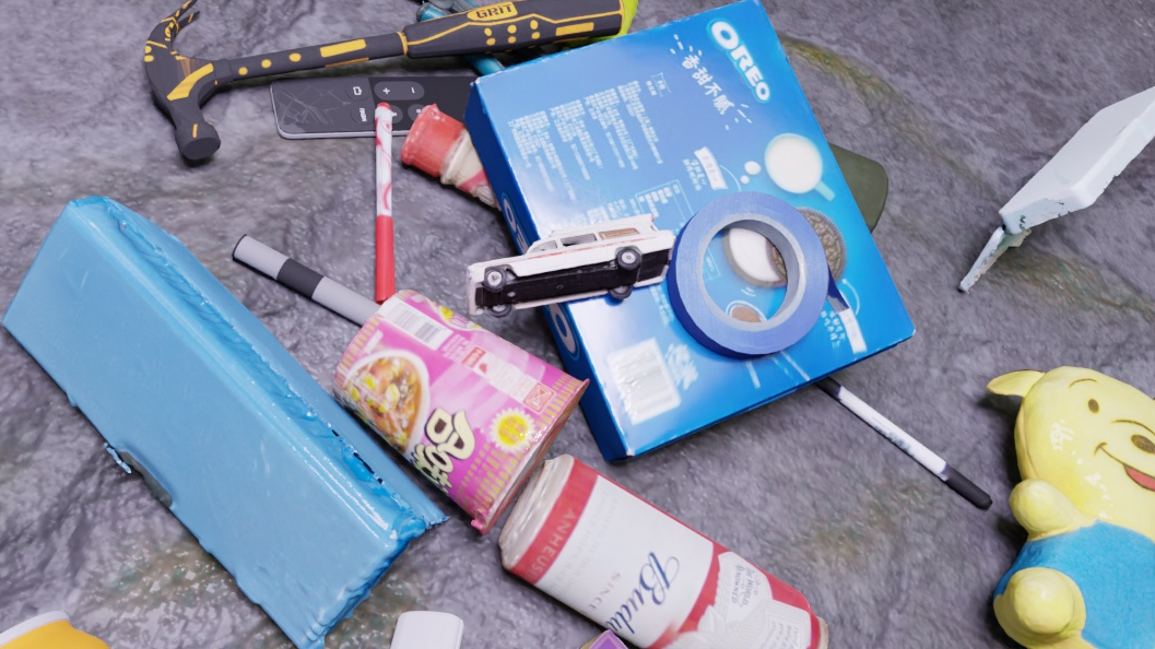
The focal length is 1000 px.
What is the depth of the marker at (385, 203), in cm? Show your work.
Edge pixels: (385, 102), (385, 300)
Physical span across the view: about 12.2 cm
Span in pixels = 300 - 102 = 198 px
Depth = focal length * physical span / span in pixels = 1000 * 12.2 / 198 = 61.6 cm
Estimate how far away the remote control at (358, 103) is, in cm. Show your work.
Edge pixels: (273, 109), (466, 103)
Physical span across the view: about 12.8 cm
Span in pixels = sqrt((466 - 273)^2 + (109 - 103)^2) = 193 px
Depth = focal length * physical span / span in pixels = 1000 * 12.8 / 193 = 66.3 cm
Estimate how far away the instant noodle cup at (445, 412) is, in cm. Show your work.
Edge pixels: (356, 334), (538, 463)
Physical span across the view: about 11.8 cm
Span in pixels = sqrt((538 - 356)^2 + (463 - 334)^2) = 223 px
Depth = focal length * physical span / span in pixels = 1000 * 11.8 / 223 = 52.9 cm
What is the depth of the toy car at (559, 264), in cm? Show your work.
Edge pixels: (467, 288), (673, 248)
Physical span across the view: about 11.3 cm
Span in pixels = sqrt((673 - 467)^2 + (288 - 248)^2) = 210 px
Depth = focal length * physical span / span in pixels = 1000 * 11.3 / 210 = 53.8 cm
